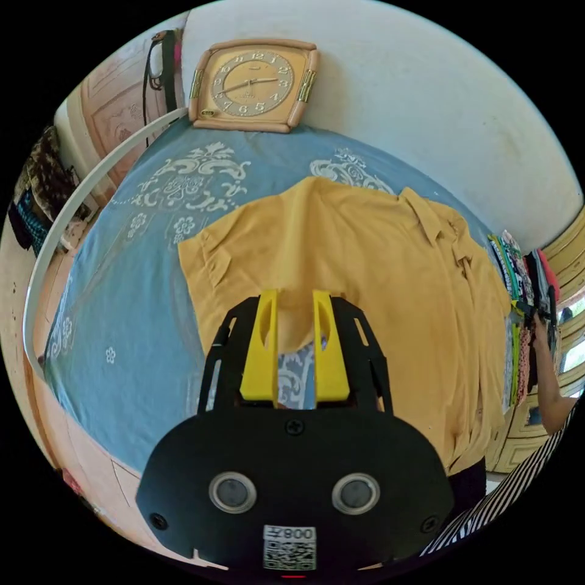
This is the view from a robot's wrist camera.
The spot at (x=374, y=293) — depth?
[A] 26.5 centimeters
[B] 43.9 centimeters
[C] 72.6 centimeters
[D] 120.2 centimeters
A
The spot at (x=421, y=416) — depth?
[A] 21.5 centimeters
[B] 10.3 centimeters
A
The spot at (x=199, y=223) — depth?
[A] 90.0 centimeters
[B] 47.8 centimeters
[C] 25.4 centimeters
C
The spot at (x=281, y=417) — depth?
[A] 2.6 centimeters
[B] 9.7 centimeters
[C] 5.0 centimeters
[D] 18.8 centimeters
C
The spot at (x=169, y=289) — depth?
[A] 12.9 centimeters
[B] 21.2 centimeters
B
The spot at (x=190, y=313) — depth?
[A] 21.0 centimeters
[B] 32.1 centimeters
A
